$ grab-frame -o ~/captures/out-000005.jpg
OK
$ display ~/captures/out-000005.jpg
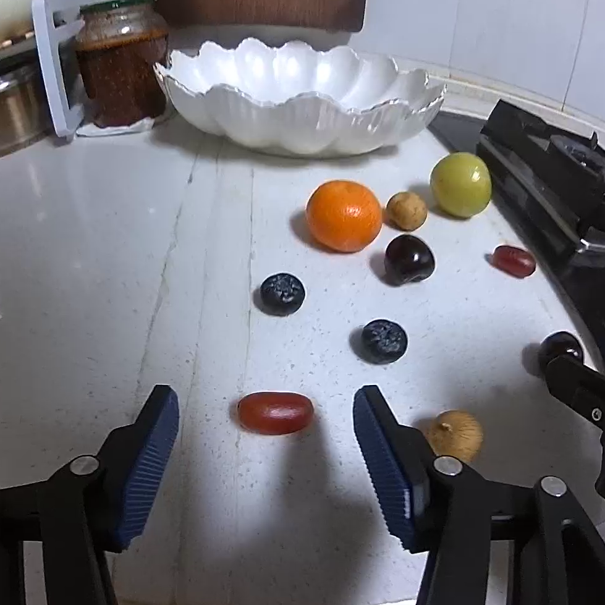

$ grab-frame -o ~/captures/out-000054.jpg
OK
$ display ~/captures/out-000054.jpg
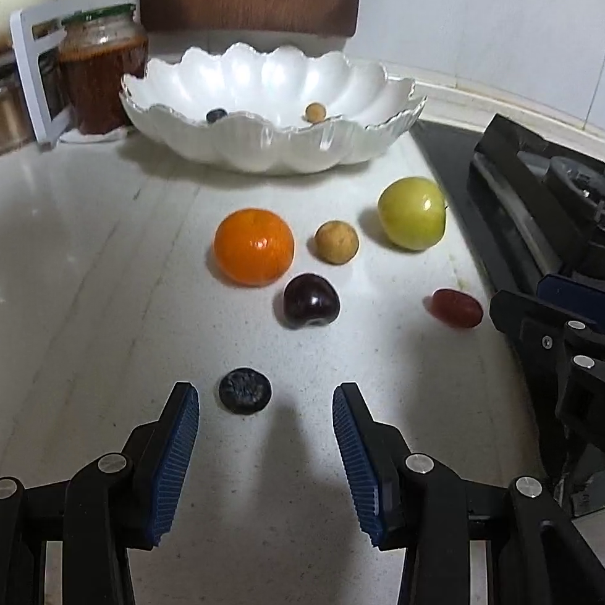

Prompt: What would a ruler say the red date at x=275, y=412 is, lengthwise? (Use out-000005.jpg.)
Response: Somewhere around 3.0 cm.

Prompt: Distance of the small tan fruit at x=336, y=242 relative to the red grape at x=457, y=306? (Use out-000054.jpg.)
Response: My estimate is 8.0 cm.

